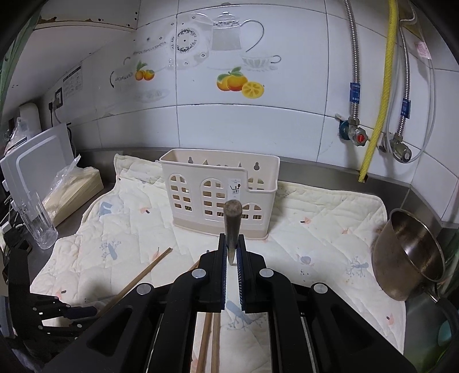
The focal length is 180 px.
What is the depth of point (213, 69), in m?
0.304
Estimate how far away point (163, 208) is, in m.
0.394
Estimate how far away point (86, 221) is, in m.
0.330
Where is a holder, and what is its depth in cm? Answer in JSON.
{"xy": [217, 189], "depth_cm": 27.2}
